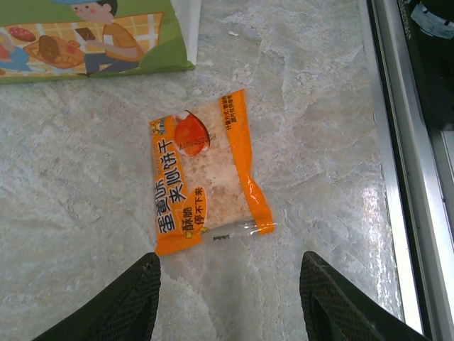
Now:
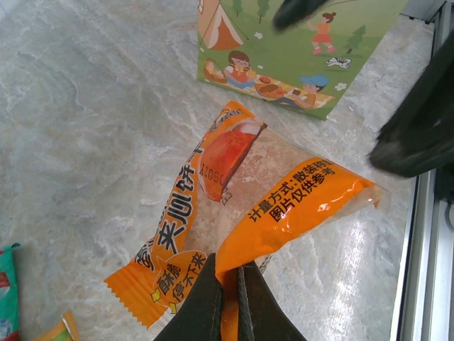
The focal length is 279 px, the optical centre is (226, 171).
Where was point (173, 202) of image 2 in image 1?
moved
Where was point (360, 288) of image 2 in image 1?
out of view
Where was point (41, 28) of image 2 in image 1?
out of view
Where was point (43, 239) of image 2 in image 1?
out of view
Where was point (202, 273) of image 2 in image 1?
on the gripper
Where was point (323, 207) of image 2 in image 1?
moved
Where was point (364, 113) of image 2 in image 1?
[259, 31]
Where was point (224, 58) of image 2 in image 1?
out of view
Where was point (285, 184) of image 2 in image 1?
moved
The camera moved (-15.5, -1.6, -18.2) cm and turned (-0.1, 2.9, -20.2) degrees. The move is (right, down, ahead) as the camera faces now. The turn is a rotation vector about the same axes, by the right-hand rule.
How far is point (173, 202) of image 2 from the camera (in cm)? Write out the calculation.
In image 1: it moved, so can't triangulate
Estimated depth: about 12.3 cm
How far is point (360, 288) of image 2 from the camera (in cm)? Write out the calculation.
In image 1: out of view, so can't triangulate
Estimated depth: about 32.7 cm
